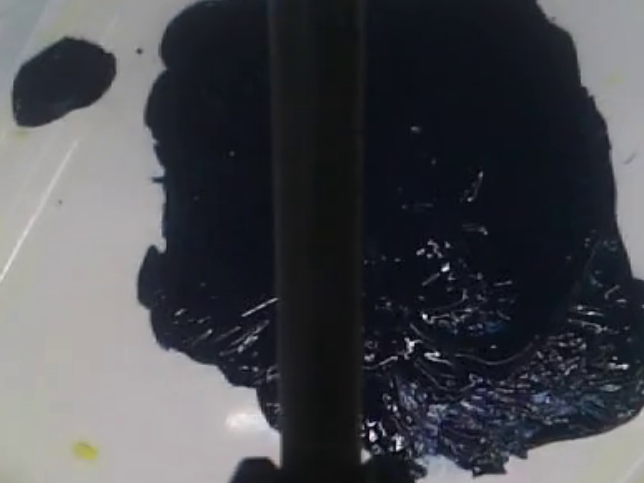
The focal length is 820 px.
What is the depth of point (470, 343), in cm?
19.9
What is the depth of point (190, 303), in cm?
20.3
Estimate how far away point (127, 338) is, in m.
0.21
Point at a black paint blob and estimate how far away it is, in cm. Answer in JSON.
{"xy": [69, 77], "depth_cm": 18.7}
